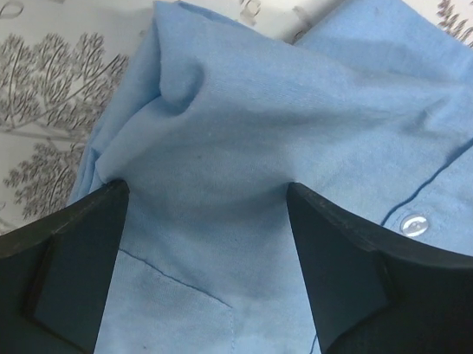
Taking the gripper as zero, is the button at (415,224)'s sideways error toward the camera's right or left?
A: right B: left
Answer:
A: right
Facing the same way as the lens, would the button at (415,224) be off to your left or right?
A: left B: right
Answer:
B: right
